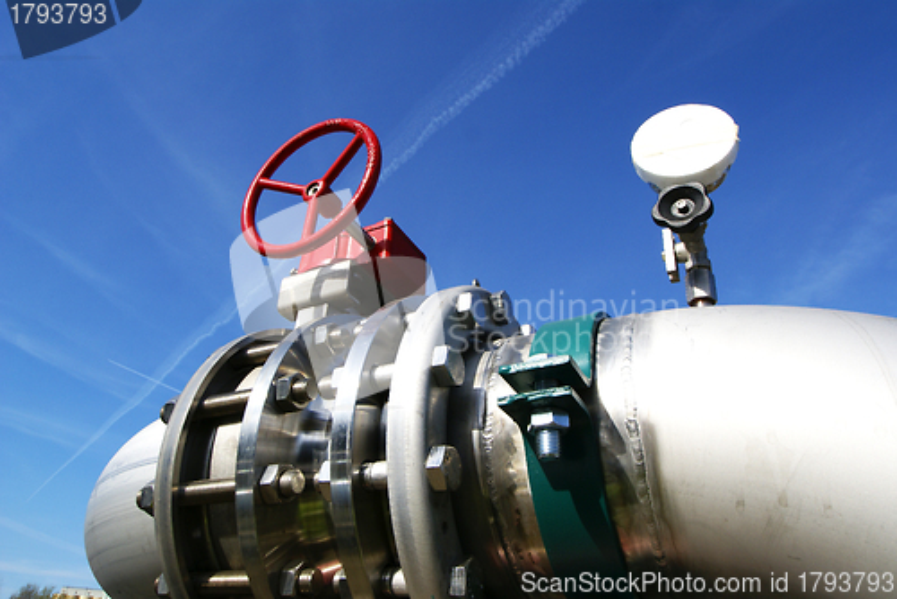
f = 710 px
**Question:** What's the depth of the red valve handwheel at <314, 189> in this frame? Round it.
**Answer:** Approximately 94 cm.

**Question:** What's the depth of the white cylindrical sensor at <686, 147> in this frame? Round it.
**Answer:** Approximately 78 cm.

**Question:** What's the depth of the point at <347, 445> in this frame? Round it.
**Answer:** Approximately 55 cm.

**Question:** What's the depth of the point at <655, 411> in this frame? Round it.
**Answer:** Approximately 51 cm.

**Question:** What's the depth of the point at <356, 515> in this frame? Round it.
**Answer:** Approximately 54 cm.

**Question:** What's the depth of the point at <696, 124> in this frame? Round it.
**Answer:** Approximately 78 cm.

